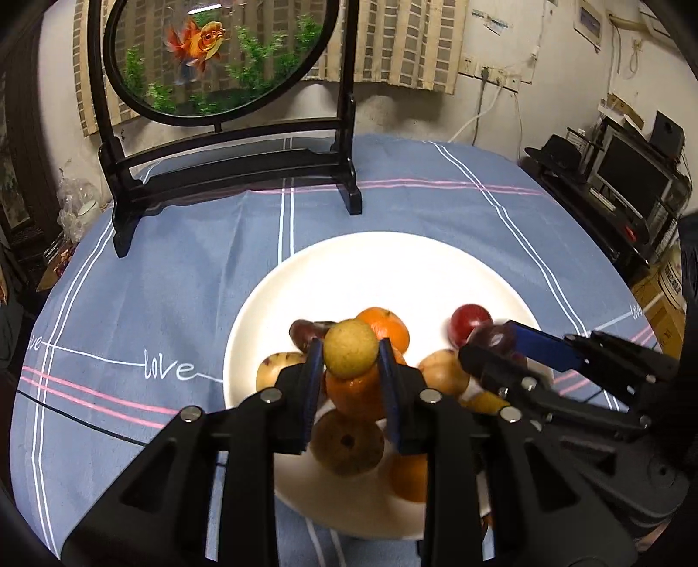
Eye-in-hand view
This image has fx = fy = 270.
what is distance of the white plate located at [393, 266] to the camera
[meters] about 0.253 m
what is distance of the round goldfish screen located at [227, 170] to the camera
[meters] about 0.323 m
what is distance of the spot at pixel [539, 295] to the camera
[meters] about 0.252 m
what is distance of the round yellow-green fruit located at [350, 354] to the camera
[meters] about 0.108 m
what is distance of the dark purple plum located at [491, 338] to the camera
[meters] about 0.129 m
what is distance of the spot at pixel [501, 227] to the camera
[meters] about 0.325 m
